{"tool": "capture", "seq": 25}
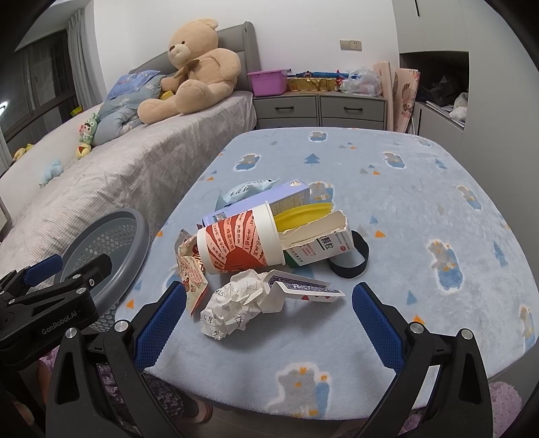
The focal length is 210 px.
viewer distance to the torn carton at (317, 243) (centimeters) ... 20
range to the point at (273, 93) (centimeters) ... 123
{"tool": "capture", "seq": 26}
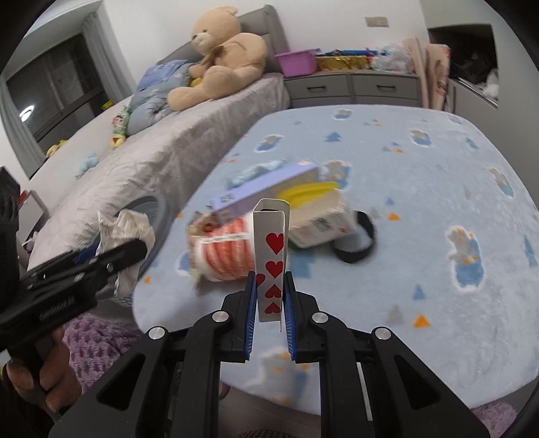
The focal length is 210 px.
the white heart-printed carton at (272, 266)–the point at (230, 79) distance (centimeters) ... 106
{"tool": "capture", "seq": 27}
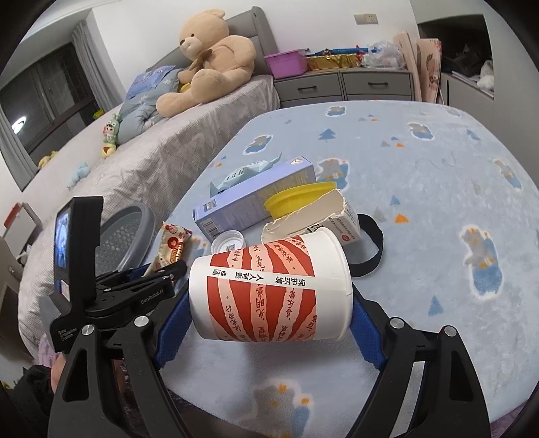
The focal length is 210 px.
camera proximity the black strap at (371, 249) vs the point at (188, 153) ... black strap at (371, 249)
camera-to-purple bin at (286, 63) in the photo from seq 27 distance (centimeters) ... 103
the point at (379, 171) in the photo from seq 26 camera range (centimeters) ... 28
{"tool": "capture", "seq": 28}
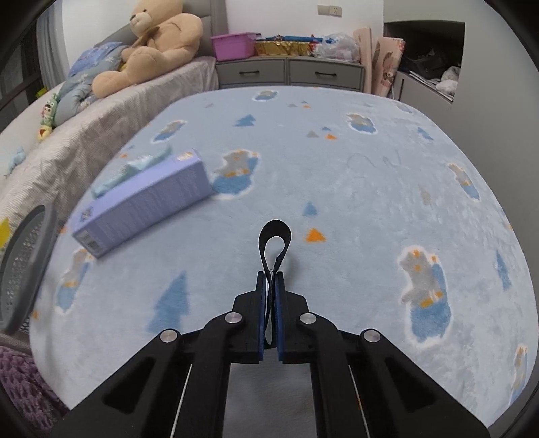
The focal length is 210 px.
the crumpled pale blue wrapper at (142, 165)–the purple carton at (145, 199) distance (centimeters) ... 4
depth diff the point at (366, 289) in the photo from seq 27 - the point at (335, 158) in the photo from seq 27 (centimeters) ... -14
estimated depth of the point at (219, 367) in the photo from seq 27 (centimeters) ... 14
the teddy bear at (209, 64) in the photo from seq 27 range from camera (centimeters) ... 105
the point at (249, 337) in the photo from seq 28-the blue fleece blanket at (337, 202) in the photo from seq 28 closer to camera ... point at (249, 337) in the photo from seq 28
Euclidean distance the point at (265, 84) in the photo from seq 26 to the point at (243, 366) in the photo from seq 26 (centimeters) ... 131
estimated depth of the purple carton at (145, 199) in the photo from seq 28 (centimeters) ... 16
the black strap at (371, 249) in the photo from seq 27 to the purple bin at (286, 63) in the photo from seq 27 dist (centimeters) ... 137
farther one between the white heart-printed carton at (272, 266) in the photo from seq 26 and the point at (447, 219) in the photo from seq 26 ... point at (447, 219) in the photo from seq 26
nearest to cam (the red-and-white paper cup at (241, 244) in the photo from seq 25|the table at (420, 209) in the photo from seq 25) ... red-and-white paper cup
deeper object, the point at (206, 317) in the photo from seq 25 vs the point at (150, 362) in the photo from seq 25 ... point at (206, 317) in the photo from seq 25
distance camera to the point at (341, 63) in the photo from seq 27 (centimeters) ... 105
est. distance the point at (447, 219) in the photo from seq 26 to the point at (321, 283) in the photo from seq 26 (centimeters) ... 19
